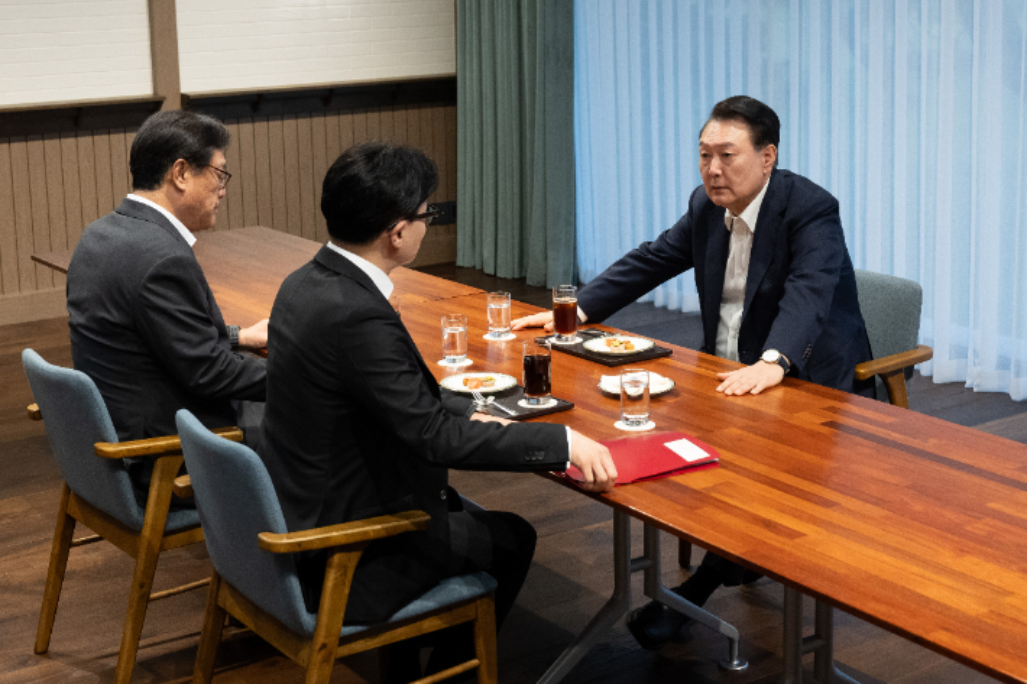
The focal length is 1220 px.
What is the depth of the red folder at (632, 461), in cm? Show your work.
Opposite edges: (565, 473), (710, 447)
True span ≈ 29.4 cm
Span in the image = √((710 − 565)² + (473 − 447)²) = 147 px
Depth = focal length × true span ÷ span in the image = 1220 × 29.4 ÷ 147 = 244.0 cm
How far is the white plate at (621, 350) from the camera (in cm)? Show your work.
Opposite edges: (583, 344), (654, 344)
True span ≈ 19.1 cm
Span in the image = 654 − 583 = 71 px
Depth = focal length × true span ÷ span in the image = 1220 × 19.1 ÷ 71 = 328.2 cm
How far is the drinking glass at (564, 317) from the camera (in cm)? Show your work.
Opposite edges: (564, 284), (567, 342)
True span ≈ 15.8 cm
Span in the image = √((567 − 564)² + (342 − 284)²) = 58 px
Depth = focal length × true span ÷ span in the image = 1220 × 15.8 ÷ 58 = 332.3 cm
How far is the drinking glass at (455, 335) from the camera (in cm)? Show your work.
Opposite edges: (453, 313), (455, 363)
True span ≈ 13.0 cm
Span in the image = √((455 − 453)² + (363 − 313)²) = 50 px
Depth = focal length × true span ÷ span in the image = 1220 × 13.0 ÷ 50 = 317.2 cm
